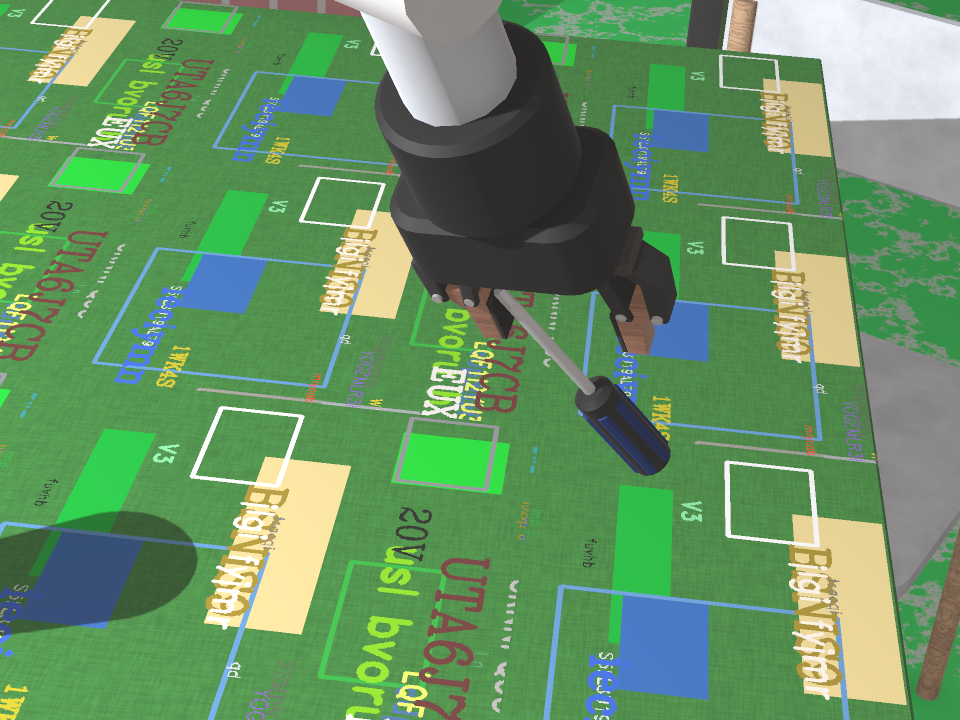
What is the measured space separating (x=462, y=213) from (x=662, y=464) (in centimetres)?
22.6

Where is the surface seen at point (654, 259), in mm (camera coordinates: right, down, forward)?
(68, -39, 647)

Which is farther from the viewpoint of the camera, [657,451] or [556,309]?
[556,309]

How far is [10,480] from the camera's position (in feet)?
3.164

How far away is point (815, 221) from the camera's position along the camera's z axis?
127.4 cm

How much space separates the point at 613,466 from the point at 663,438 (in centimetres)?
22.6

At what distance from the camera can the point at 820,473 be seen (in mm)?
1008

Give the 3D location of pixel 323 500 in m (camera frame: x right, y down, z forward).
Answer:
(-0.090, 0.081, 0.963)

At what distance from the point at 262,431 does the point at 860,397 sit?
0.384 metres

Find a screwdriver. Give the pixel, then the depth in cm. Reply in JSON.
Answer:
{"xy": [602, 403], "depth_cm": 74.2}

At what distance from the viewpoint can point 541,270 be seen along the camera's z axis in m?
0.622

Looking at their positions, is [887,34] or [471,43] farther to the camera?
[887,34]

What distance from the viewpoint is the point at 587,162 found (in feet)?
2.022

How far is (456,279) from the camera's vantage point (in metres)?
0.646

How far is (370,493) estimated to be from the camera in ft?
3.185

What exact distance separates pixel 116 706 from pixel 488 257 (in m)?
0.340

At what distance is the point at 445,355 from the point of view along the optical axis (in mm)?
1095

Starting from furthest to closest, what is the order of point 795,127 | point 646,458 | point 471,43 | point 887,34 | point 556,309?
1. point 887,34
2. point 795,127
3. point 556,309
4. point 646,458
5. point 471,43
